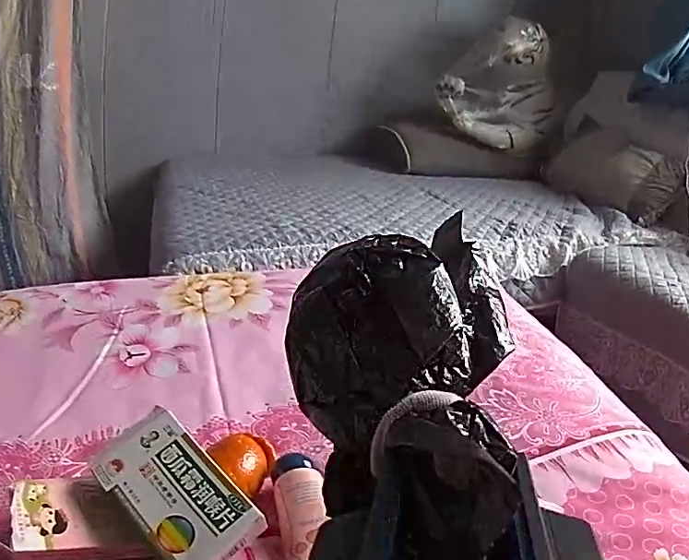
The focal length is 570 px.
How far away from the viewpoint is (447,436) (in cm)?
10.2

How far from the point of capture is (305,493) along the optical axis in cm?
34.1

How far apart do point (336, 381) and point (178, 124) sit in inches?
74.42

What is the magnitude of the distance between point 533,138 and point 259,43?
105.6cm

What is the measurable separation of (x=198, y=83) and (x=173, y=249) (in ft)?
3.128

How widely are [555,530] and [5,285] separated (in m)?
1.553

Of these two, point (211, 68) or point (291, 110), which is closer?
point (211, 68)

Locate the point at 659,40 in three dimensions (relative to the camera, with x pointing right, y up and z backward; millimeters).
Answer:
(1062, 882, -1652)

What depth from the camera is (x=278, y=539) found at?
0.333 metres

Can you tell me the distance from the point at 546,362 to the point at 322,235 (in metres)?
0.734

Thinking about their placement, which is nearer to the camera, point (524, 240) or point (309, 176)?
point (524, 240)

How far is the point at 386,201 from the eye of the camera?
153.1 centimetres

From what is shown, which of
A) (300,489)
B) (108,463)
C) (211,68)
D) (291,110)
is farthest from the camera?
(291,110)

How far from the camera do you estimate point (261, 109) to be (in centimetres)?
193.3

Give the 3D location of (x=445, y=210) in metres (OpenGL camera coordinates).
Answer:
(0.264, 0.186, -1.491)

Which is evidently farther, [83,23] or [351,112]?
[351,112]

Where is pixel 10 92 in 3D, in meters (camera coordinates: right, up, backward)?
(-0.835, 0.459, -1.159)

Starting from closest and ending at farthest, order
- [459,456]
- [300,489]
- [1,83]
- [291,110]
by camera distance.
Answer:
1. [459,456]
2. [300,489]
3. [1,83]
4. [291,110]

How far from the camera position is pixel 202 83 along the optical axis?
71.69 inches

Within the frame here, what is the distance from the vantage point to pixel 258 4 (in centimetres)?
177.2

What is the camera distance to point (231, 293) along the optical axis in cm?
63.7

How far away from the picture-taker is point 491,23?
2063 mm

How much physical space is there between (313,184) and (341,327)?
1.545m
